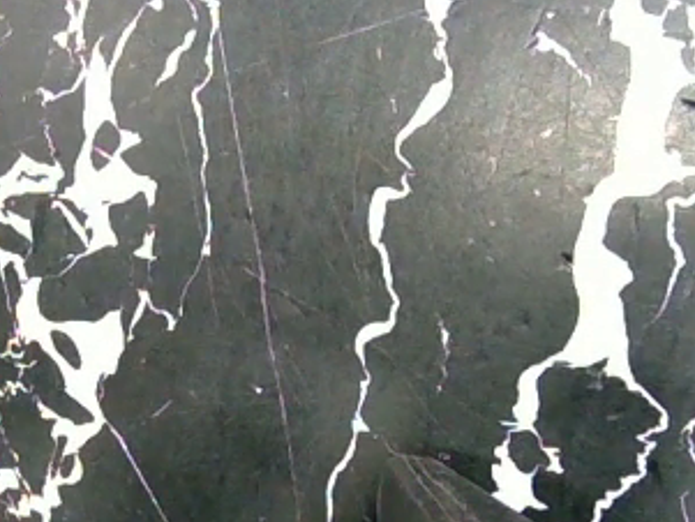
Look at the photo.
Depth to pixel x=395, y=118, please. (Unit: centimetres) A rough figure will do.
17
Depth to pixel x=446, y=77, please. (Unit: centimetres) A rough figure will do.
16
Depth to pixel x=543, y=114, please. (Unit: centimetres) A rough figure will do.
16
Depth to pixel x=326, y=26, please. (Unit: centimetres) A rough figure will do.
17
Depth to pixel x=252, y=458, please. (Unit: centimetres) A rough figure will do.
17
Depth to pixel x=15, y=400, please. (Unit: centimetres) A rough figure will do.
19
